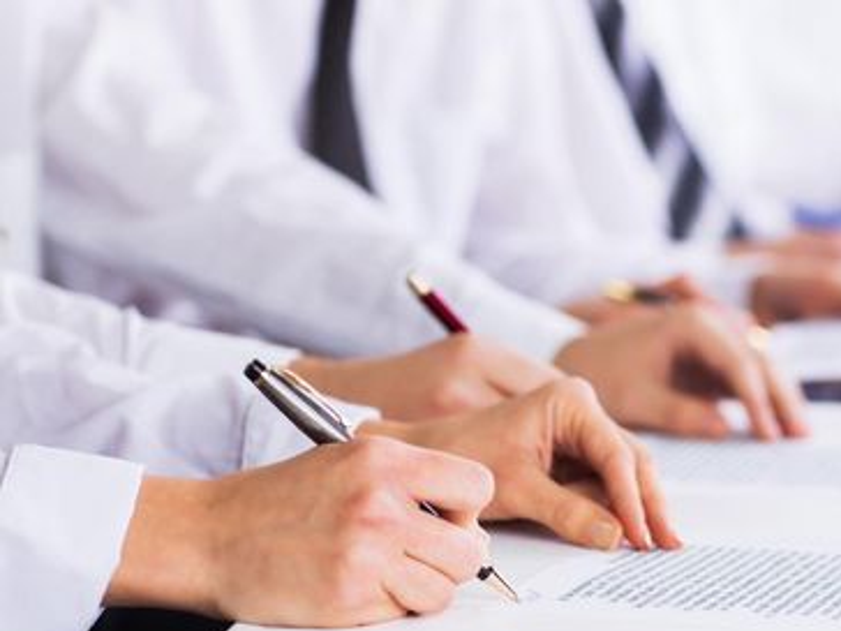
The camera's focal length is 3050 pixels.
To grasp the black pen seen at (331, 431), what opening width is needed?

11 millimeters

Looking at this picture, how long is the pen clip?
1) 79 millimeters 2) 36 millimeters

2) 36 millimeters

Say the depth of the pen clip.
1) 1060 millimeters 2) 749 millimeters 3) 2123 millimeters 4) 1500 millimeters

1) 1060 millimeters

